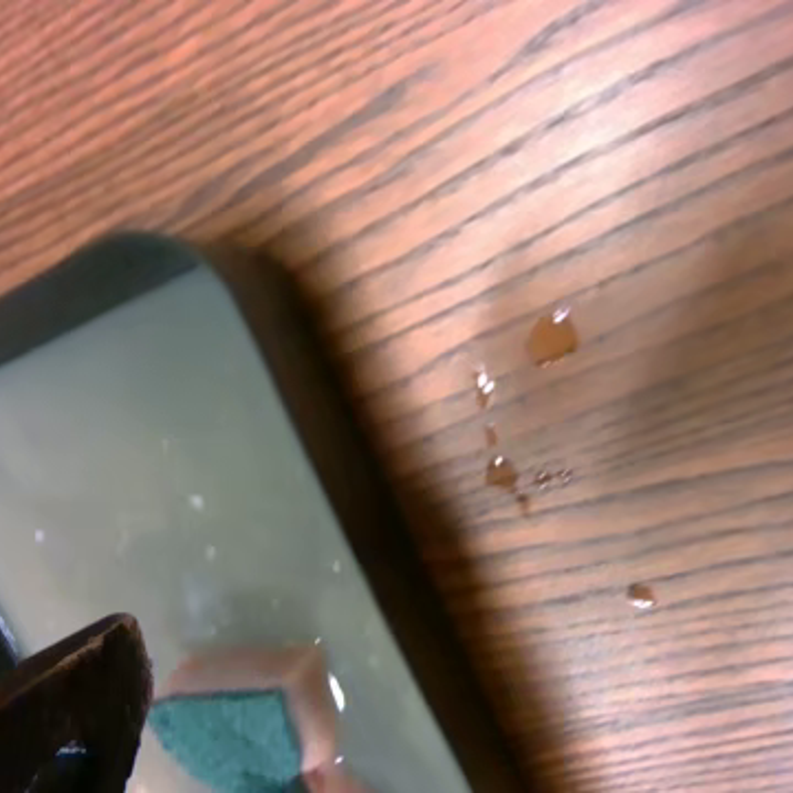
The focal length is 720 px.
* **horizontal and vertical gripper correction for the green sponge:** 3 inches left; 4 inches down
* **the green sponge forward offset from the jaw tips along the gripper's pointing direction:** 3 inches
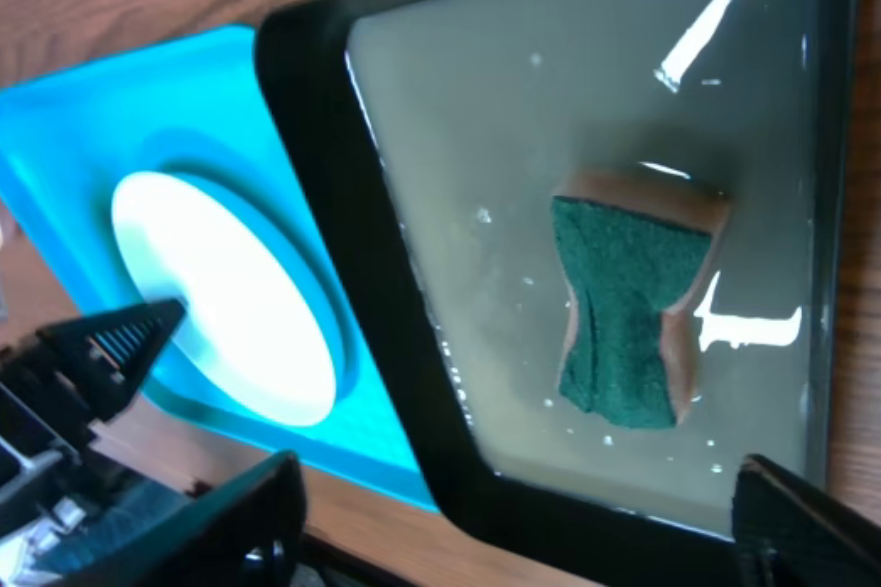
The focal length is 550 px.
* **horizontal and vertical gripper correction for the black tray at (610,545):** 2 inches right; 7 inches down
* **the black tray forward offset from the jaw tips along the gripper's pointing direction:** 5 inches
